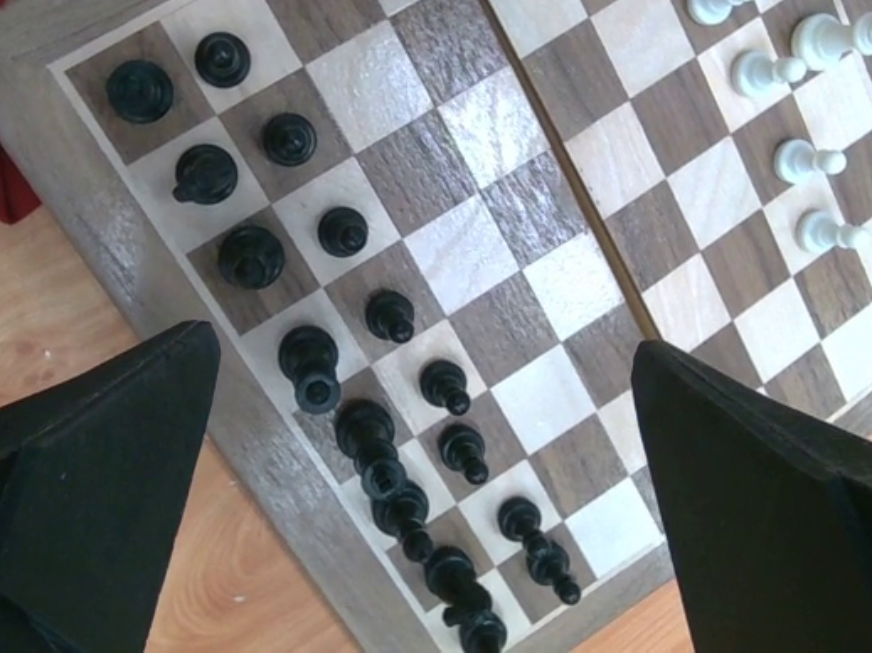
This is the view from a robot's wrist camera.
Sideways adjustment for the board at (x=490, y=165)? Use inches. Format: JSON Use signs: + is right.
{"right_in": 0.8}
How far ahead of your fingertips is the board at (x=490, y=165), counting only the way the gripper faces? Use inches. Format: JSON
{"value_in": 3.7}
